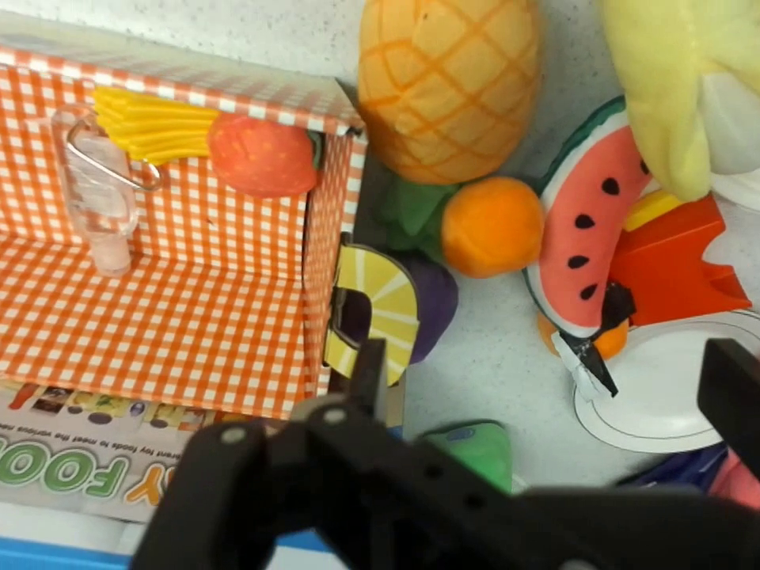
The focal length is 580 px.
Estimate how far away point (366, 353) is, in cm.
14.4
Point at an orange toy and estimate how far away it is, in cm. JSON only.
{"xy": [682, 287], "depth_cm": 34.4}
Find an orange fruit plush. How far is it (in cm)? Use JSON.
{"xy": [260, 149], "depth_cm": 27.3}
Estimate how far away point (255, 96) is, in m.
0.217
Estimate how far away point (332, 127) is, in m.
0.214
